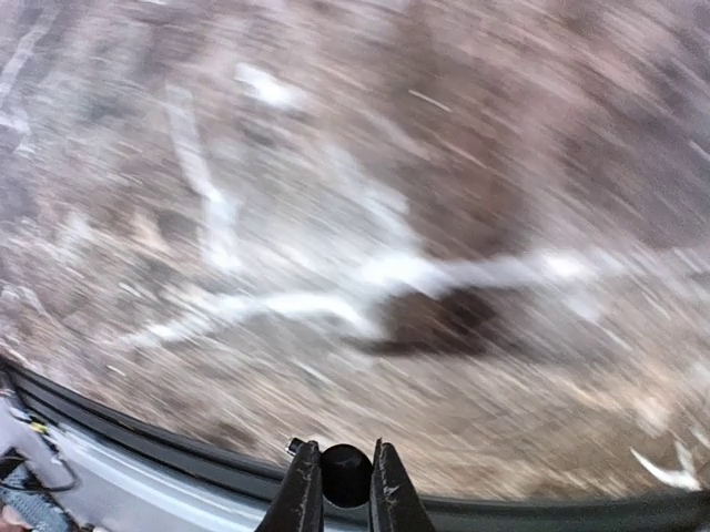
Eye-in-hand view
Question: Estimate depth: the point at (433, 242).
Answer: 10.8 centimetres.

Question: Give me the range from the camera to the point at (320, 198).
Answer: 11.4 centimetres.

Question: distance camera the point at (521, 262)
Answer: 10.2 centimetres.

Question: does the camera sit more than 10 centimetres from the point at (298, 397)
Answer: Yes.

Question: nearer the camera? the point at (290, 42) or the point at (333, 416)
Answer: The point at (290, 42).

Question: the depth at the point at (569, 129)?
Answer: 8.4 centimetres.

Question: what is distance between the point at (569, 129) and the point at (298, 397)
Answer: 13.7 centimetres.

